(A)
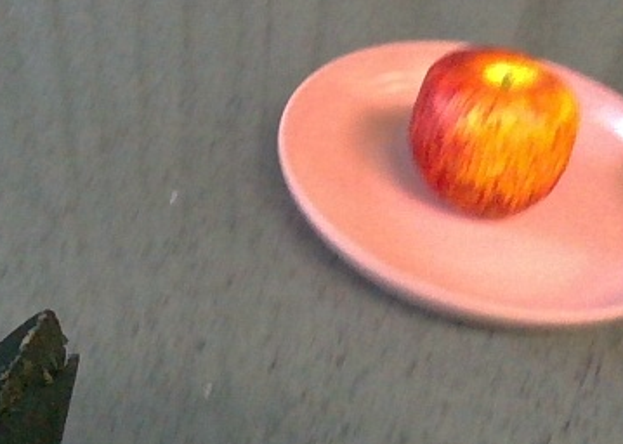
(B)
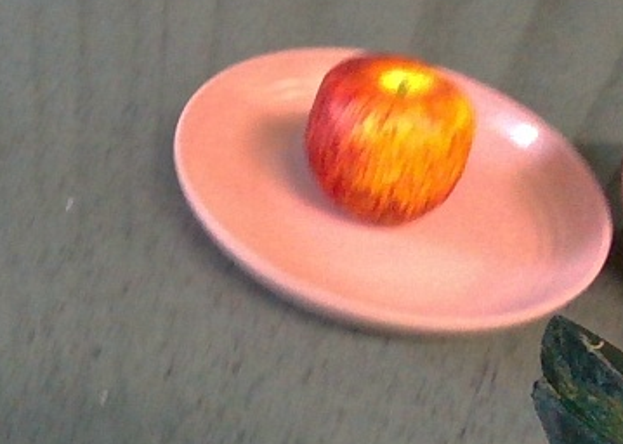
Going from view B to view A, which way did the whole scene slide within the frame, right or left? Right.
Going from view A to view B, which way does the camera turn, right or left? Right.
